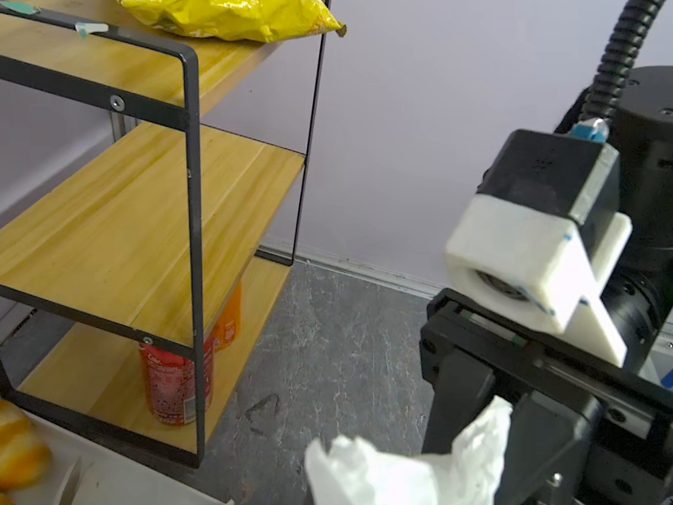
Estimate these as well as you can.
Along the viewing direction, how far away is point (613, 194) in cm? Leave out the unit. 12.3
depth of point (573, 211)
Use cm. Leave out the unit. 11.2
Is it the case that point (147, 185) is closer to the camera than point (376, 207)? Yes
